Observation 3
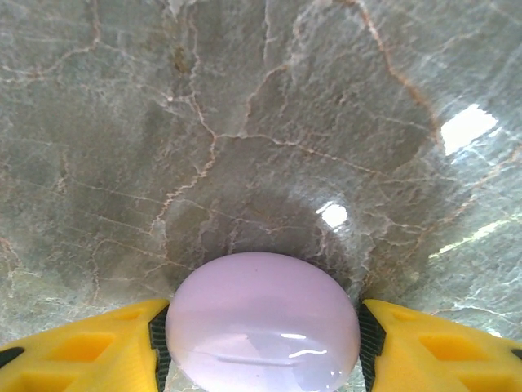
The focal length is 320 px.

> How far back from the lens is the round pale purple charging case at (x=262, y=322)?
7.1 centimeters
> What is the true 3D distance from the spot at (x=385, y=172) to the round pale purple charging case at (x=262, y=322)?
4.2 centimeters
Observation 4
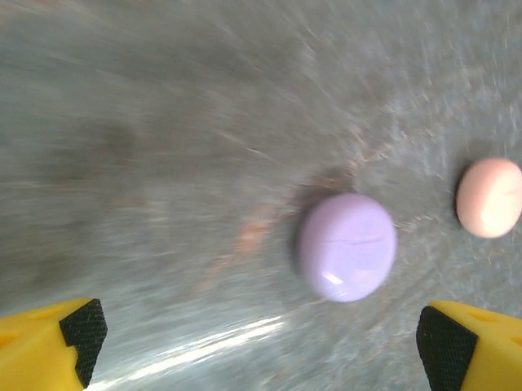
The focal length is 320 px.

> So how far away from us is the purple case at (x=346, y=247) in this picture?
13.5 centimeters
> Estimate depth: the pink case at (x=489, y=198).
18.3 centimeters
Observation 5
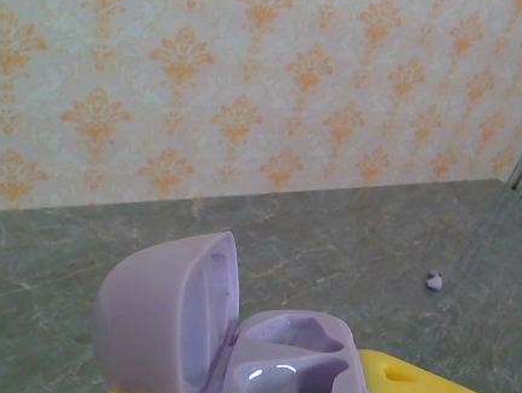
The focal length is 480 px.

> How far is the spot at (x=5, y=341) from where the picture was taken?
34.6 centimeters
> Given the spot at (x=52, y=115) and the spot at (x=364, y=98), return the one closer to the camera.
the spot at (x=52, y=115)
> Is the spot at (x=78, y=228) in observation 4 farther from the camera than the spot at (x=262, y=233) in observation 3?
yep
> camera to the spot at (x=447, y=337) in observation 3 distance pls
6.9 centimeters
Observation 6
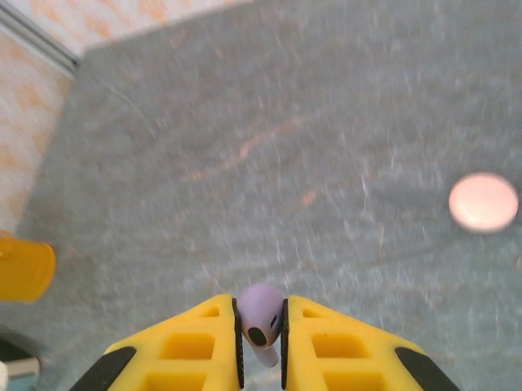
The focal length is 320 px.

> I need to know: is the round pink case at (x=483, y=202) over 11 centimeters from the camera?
yep
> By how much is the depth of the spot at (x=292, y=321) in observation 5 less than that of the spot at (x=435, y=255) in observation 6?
19.9 centimeters
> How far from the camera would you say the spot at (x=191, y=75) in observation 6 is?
50.9 centimeters
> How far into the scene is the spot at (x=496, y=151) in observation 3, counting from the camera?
6.2 centimeters
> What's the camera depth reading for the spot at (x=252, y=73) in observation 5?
48.7 centimeters
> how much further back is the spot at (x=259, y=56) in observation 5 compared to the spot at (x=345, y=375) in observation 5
41.3 centimeters
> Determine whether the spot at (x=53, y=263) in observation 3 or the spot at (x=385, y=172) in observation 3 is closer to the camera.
the spot at (x=385, y=172) in observation 3
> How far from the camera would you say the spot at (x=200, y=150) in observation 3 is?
6.7 centimeters
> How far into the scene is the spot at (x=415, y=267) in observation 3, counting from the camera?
8.1 centimeters
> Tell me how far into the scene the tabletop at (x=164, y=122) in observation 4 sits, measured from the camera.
11.4 centimeters
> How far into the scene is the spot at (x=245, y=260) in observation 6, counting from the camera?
36.0 centimeters
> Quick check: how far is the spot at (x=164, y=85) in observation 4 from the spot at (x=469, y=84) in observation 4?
18.2 centimeters
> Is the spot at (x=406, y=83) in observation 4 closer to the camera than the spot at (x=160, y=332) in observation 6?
nope
